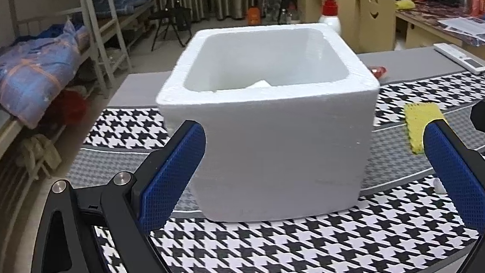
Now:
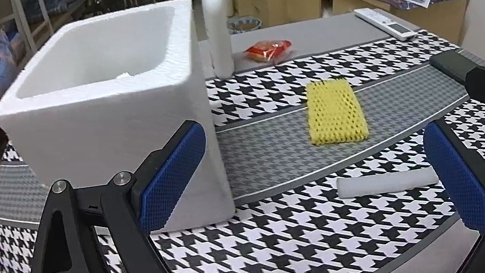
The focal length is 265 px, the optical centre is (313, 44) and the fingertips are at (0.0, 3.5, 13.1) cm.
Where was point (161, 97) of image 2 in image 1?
[359, 99]
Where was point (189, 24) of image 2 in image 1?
[347, 46]
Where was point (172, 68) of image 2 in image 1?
[363, 79]
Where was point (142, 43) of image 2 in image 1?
[279, 56]
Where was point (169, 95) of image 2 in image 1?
[363, 100]
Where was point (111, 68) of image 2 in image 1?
[247, 75]
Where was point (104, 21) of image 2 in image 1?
[246, 33]
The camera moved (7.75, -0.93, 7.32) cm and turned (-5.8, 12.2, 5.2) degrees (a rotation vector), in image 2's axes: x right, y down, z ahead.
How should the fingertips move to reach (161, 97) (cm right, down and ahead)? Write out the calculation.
Same point in image 1: (359, 99)
Lens distortion: too large to triangulate
Estimated depth: about 12.4 cm
Right of the camera: about -8.2 cm
Down from the camera: about 2.9 cm
Offset = (right, down, depth) - fingertips = (-8.2, 2.9, 12.4) - (0.0, 3.5, 13.1) = (-8.2, -0.6, -0.7) cm
Between the fingers? no
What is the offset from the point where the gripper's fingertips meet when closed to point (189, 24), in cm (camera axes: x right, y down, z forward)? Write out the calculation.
Same point in image 1: (347, 46)
Lens distortion: too large to triangulate
Estimated depth: about 20.1 cm
Right of the camera: about -10.2 cm
Down from the camera: about -1.7 cm
Offset = (right, down, depth) - fingertips = (-10.2, -1.7, 20.1) - (0.0, 3.5, 13.1) = (-10.2, -5.2, 7.0) cm
Between the fingers? no
